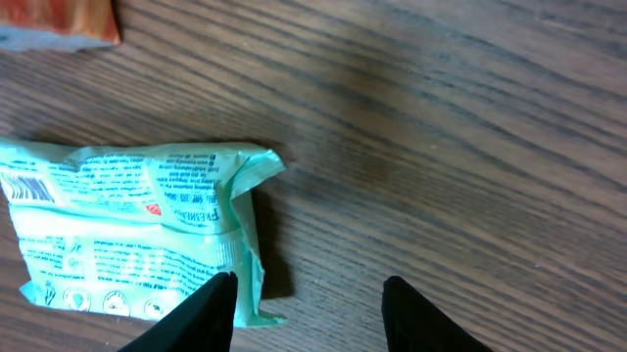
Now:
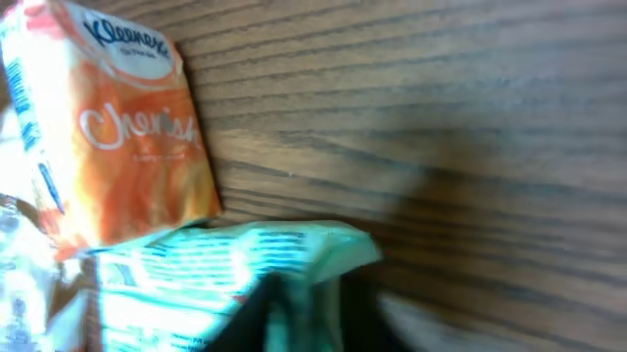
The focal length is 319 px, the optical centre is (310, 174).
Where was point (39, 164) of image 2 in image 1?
out of view
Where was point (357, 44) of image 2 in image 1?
out of view
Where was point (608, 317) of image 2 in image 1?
[421, 128]
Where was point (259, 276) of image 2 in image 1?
moved
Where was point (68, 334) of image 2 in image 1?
out of view
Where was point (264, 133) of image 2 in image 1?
out of view
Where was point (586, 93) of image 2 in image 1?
out of view
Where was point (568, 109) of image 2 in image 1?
out of view
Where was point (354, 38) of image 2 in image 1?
out of view
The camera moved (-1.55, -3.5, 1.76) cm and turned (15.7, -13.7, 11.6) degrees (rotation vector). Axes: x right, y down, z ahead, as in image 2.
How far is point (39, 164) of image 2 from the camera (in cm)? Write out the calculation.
Match in image 1: out of view, so can't triangulate
Depth ≈ 8.4 cm
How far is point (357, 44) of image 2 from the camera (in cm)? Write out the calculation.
Match in image 1: out of view, so can't triangulate
Depth ≈ 10.6 cm
